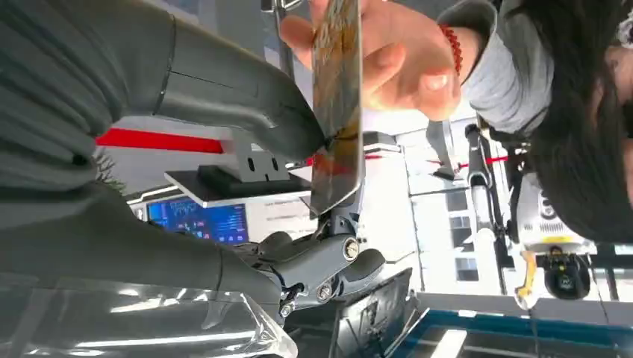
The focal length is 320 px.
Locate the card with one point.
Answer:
(337, 104)

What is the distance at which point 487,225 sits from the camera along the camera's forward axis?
1.66 meters
